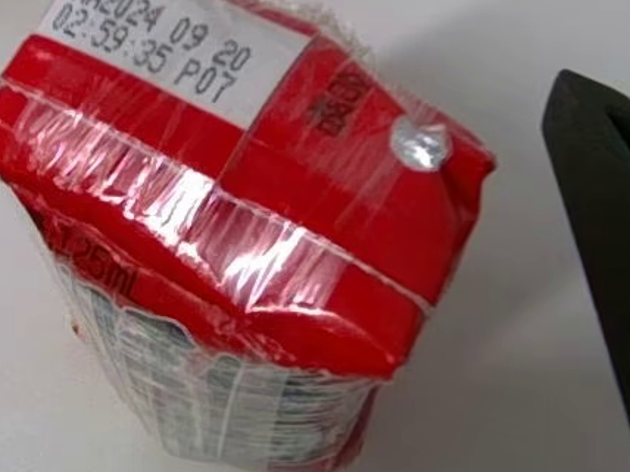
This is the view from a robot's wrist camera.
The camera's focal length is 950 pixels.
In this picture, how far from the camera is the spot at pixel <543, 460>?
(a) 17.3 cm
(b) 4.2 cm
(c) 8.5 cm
(a)
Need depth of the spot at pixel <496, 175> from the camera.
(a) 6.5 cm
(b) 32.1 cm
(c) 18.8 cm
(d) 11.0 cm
(c)
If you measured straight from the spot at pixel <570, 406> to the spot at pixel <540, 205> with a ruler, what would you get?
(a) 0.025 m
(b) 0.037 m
(b)
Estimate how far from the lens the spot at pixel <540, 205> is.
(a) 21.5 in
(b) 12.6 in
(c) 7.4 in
(c)
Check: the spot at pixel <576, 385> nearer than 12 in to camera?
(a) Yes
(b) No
(a)
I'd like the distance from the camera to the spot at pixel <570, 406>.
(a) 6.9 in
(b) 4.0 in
(a)
